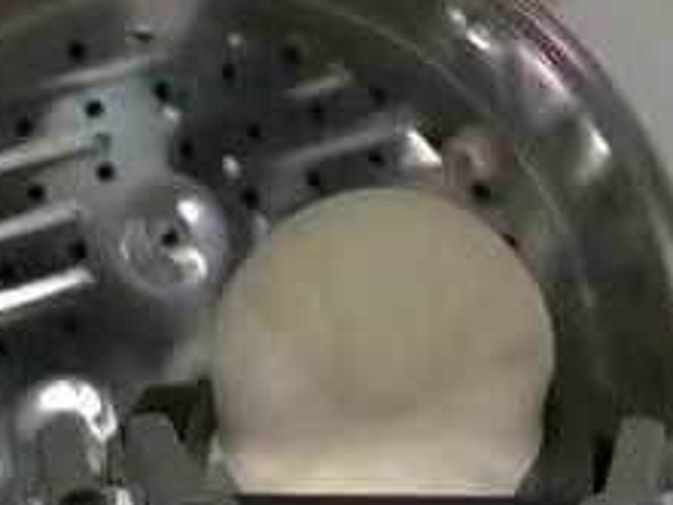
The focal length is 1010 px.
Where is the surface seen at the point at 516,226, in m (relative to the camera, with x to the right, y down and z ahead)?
(0.065, -0.010, 0.366)

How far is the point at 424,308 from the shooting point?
0.777 ft

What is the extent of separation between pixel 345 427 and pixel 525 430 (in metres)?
0.041

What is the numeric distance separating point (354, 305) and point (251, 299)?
0.025m

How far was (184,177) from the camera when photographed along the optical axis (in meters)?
0.357

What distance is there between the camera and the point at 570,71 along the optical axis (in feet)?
1.040

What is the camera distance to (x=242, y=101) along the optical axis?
364mm

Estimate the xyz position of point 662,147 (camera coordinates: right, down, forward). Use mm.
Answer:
(182, -59, 563)

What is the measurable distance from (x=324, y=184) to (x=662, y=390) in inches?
5.26

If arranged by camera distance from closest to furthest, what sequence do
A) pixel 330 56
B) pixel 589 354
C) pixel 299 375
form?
pixel 299 375 < pixel 589 354 < pixel 330 56

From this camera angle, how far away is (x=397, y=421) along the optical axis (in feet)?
0.760

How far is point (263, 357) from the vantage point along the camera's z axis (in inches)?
9.25

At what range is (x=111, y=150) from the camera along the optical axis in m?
0.353

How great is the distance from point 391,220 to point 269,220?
0.122 meters

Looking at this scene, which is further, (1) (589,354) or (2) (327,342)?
(1) (589,354)

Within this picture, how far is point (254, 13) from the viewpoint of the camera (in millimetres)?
365

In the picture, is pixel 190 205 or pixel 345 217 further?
pixel 190 205

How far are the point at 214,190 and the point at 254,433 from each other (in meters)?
0.142

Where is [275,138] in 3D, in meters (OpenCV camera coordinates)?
(-0.022, -0.042, 0.364)

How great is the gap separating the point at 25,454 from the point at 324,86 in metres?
0.163

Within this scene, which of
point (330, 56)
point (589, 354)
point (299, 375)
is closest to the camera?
point (299, 375)

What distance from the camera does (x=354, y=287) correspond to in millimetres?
237
